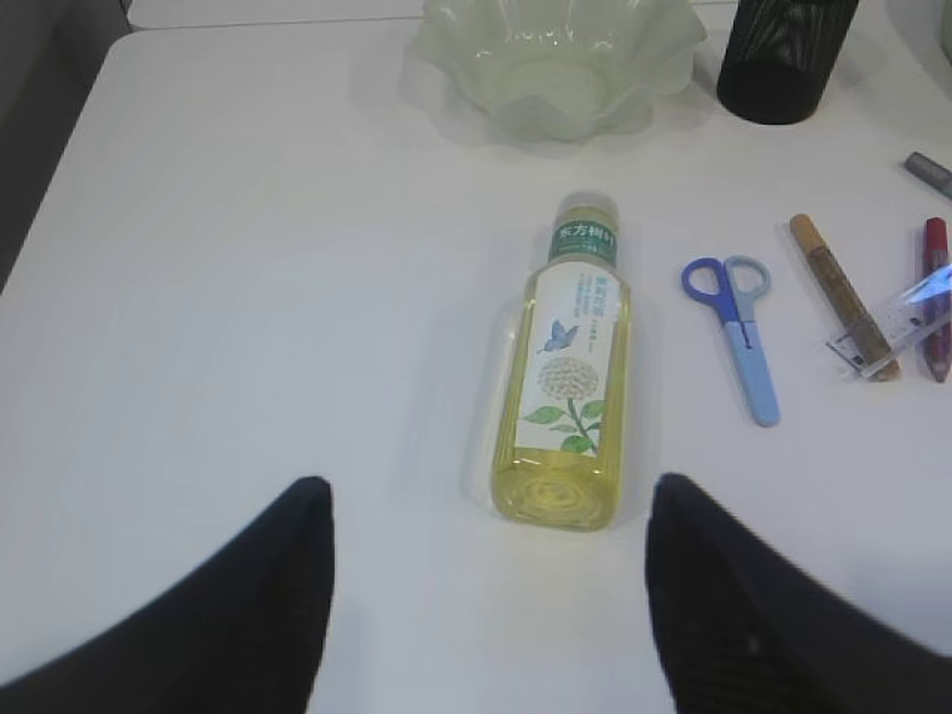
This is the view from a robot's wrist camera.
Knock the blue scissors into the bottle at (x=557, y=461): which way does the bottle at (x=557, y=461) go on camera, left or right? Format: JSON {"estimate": "left"}
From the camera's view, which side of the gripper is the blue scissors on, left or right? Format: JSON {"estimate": "right"}
